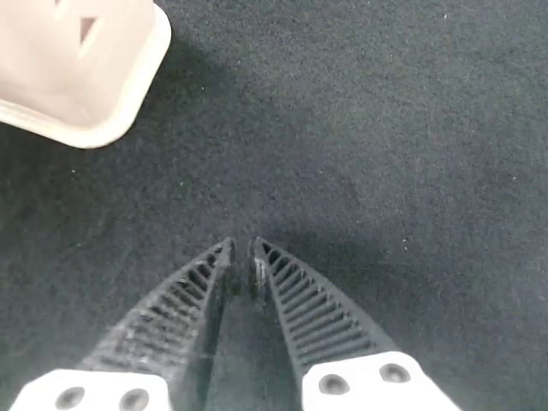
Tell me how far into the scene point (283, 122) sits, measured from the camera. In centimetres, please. It's 15.1 cm away.
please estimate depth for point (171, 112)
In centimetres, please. The camera is 14.9 cm from point (171, 112).
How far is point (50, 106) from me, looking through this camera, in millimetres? Close to 119 mm.
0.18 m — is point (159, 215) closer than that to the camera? yes
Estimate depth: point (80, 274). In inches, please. Estimated at 5.2 in.
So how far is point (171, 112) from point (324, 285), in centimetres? approx 8.9 cm
